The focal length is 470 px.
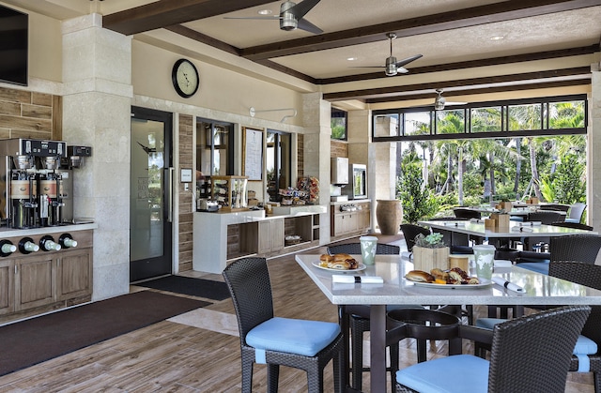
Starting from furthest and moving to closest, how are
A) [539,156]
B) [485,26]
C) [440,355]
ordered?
[539,156] > [485,26] > [440,355]

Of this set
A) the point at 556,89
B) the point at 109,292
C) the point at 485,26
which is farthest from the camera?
the point at 556,89

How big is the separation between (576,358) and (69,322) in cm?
400

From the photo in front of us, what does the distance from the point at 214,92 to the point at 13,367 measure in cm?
493

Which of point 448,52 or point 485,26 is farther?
point 448,52

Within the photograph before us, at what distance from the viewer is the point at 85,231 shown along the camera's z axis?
4.85 meters

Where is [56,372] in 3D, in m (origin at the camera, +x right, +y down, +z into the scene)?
(-1.63, 1.18, 3.12)

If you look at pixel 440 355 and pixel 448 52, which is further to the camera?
pixel 448 52

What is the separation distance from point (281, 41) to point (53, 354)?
17.0ft

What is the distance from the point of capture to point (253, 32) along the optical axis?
6.52 metres

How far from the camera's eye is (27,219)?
4.41 m

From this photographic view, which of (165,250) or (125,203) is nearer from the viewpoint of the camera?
(125,203)

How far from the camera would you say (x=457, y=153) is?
1783 centimetres

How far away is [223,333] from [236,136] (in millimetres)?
4246

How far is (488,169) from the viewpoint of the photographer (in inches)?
667

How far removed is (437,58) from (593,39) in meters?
2.29

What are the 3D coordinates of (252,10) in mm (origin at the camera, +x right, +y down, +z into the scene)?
(-595, -2286, 5746)

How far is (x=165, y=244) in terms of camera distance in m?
6.40

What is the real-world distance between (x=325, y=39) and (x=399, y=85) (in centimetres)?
287

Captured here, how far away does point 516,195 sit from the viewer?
18.5 metres

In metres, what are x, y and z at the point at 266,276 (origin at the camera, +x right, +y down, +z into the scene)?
(-0.18, 0.43, 2.49)

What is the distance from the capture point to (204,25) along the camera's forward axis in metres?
6.27

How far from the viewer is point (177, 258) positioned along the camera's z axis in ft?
21.4
